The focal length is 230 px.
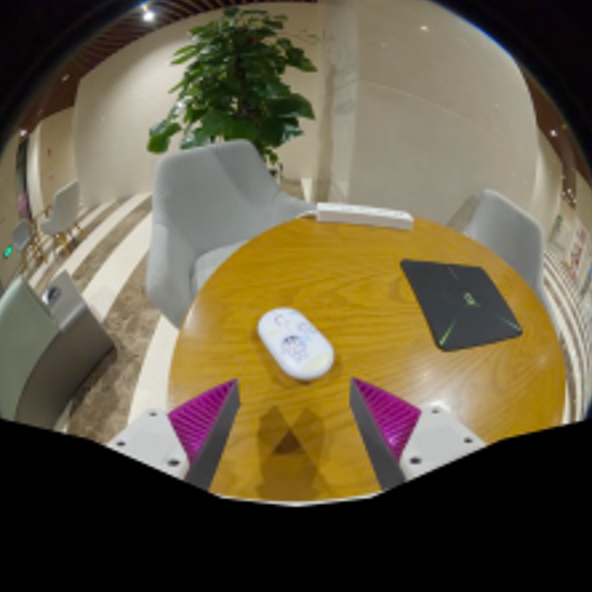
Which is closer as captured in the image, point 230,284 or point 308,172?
point 230,284

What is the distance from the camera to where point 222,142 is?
84.1 cm

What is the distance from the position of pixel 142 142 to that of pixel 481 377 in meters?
4.316

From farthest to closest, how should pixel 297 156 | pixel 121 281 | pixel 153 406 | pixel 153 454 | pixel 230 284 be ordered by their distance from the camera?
pixel 297 156 > pixel 121 281 > pixel 153 406 > pixel 230 284 > pixel 153 454

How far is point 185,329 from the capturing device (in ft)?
0.913

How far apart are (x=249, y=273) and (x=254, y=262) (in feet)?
0.096

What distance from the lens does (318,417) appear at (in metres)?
0.208

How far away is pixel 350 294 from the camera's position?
1.097ft

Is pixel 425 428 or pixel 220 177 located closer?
pixel 425 428

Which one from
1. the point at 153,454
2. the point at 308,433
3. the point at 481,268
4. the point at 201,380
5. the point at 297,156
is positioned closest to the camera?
the point at 153,454

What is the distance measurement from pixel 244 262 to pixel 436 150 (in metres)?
0.982

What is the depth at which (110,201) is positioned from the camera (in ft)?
9.869

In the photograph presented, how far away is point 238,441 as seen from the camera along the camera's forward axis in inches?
7.29

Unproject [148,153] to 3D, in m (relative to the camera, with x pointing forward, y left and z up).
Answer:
(2.596, 2.366, 2.275)

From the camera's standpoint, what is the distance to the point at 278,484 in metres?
0.157

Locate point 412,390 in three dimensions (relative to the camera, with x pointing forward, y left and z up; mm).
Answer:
(225, -131, -107)

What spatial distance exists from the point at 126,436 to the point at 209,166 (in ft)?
3.371

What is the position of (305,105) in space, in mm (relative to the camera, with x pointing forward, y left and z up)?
(955, -51, 1047)

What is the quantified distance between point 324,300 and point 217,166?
86.2cm

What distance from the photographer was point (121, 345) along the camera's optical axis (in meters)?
1.076

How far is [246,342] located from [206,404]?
15.3cm

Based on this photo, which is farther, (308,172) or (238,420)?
(308,172)

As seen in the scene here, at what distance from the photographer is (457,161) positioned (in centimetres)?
74.9
